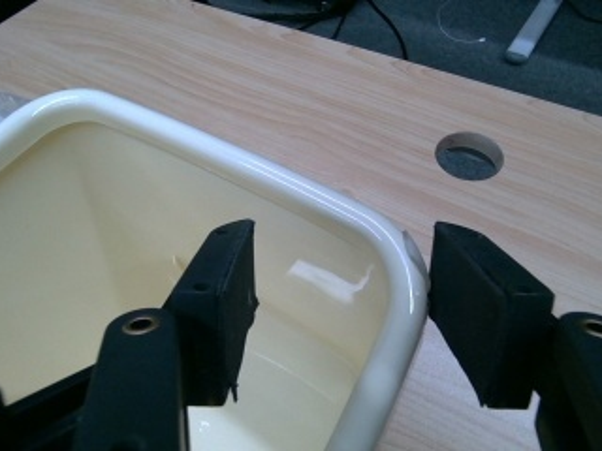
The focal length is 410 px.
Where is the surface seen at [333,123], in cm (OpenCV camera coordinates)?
(2.8, -8.6, 34.3)

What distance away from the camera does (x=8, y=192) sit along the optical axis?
0.155 metres

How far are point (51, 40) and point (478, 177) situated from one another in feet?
1.553

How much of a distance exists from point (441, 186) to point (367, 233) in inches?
8.42

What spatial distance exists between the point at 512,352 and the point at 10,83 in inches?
20.20

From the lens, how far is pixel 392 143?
32.3 centimetres

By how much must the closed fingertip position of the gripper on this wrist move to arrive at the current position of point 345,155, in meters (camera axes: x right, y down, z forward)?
(0.024, -0.062, 0.210)

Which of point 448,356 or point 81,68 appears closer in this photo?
point 448,356

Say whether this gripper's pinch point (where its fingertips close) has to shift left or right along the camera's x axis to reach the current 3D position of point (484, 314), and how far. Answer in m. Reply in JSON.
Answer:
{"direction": "right", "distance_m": 0.023}

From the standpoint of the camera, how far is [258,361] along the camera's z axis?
0.231 m

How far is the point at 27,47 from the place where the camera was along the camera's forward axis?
0.456 meters

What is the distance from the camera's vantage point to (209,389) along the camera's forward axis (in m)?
0.072

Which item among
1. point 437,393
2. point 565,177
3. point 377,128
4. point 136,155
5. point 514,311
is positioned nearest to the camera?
point 514,311

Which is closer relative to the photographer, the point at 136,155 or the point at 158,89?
the point at 136,155

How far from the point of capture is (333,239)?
123 mm

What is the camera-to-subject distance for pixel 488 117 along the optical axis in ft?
1.078

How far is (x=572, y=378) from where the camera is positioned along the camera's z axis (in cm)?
6.0

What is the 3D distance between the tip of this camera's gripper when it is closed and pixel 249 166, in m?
0.035

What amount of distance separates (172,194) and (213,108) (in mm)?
217

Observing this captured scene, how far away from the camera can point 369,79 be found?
36.8cm

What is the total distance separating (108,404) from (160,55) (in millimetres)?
437

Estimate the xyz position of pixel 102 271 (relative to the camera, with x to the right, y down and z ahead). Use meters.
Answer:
(-0.099, 0.023, 0.205)

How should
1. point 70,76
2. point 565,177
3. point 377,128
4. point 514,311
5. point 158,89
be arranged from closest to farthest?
point 514,311 → point 565,177 → point 377,128 → point 158,89 → point 70,76

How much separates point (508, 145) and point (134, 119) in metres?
0.276

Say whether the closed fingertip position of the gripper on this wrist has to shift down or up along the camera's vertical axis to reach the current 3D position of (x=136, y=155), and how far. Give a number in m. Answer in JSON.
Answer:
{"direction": "up", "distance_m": 0.035}

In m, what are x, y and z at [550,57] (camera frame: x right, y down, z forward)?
(0.812, -0.549, 1.307)

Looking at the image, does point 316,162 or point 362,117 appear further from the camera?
point 362,117
